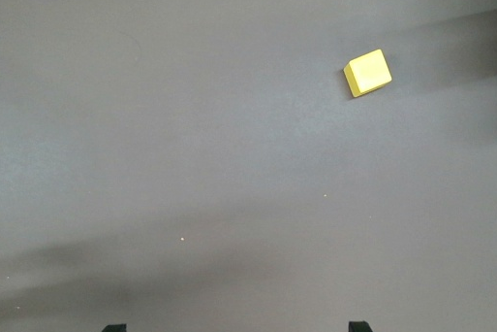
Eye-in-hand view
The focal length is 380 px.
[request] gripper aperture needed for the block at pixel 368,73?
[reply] 6.2 centimetres.
